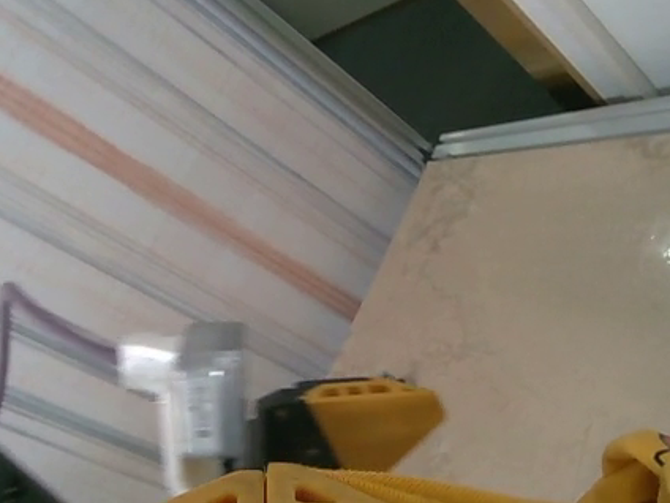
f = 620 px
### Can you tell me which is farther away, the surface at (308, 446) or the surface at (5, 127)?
the surface at (5, 127)

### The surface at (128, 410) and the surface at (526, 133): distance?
0.592 m

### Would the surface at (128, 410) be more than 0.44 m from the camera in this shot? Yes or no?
yes

